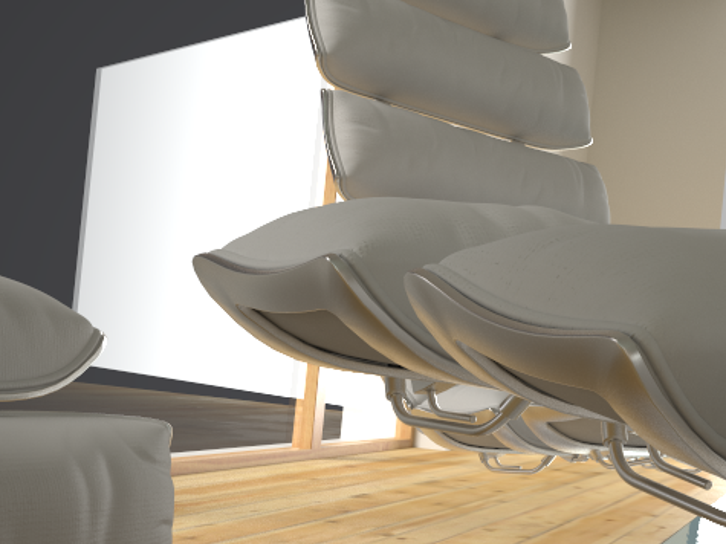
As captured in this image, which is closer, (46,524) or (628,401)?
(628,401)

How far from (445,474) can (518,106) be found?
92.8 inches

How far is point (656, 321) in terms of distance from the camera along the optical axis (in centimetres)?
41

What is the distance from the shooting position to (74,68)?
2.95m

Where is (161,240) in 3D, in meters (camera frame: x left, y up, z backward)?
(0.48, 0.07, -3.33)

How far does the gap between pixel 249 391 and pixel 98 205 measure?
95cm

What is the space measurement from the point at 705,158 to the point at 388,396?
656 cm

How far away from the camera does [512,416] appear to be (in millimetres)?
601

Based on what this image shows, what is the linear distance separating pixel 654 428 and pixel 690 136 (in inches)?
269

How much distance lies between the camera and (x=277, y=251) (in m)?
0.59

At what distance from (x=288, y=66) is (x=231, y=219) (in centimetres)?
54

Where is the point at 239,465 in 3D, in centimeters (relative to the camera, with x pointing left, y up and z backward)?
(34, -53, -377)

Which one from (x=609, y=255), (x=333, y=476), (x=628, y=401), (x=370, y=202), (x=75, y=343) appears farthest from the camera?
(x=333, y=476)

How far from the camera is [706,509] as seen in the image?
496mm

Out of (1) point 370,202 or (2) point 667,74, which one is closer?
(1) point 370,202

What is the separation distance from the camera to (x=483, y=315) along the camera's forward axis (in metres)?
0.45

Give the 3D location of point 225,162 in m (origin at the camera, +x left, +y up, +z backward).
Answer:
(0.35, 0.28, -3.62)

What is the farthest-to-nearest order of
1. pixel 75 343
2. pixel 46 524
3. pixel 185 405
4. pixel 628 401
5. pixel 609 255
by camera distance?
pixel 185 405, pixel 75 343, pixel 46 524, pixel 609 255, pixel 628 401

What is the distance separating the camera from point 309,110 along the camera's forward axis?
4.10m

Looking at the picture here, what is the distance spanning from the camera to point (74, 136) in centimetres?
296

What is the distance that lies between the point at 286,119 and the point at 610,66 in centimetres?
363

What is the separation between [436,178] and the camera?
1.71 m

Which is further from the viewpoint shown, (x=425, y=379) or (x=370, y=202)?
(x=425, y=379)
